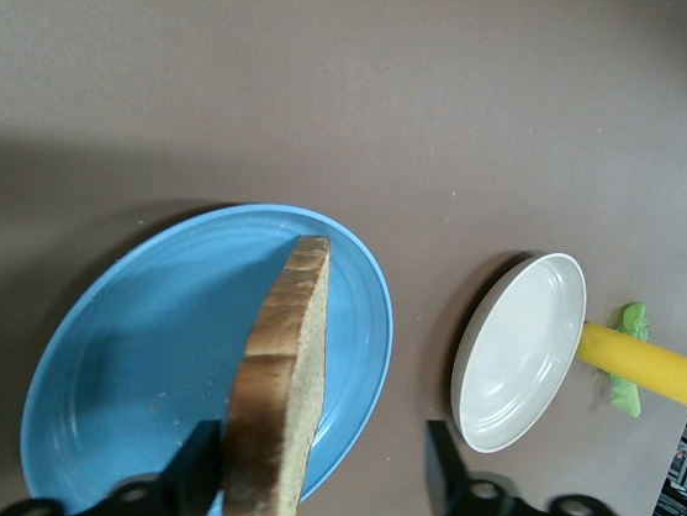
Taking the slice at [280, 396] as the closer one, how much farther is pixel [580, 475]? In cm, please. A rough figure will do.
62 cm

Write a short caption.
A robot gripper works near a slice of bread, a plate and a small dish on a table.

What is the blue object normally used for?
Serving food

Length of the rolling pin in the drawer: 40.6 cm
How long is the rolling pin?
The rolling pin is 40.6 cm long.

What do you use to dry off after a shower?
A towel

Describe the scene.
A slice of bread stands over a blue plate on a plain grey-brown surface, with black gripper fingers at the bottom edge. To the right are a small white dish, a yellow cylindrical object and something green and leafy. A few crumbs are scattered about.

